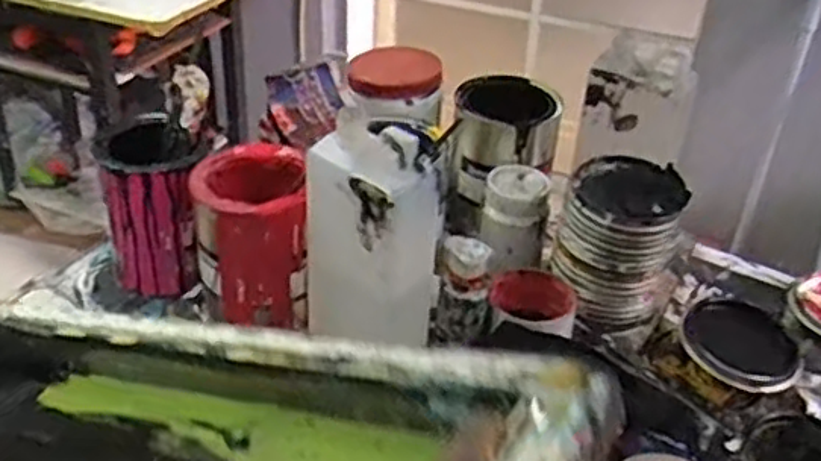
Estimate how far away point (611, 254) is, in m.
0.730
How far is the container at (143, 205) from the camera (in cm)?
81.7
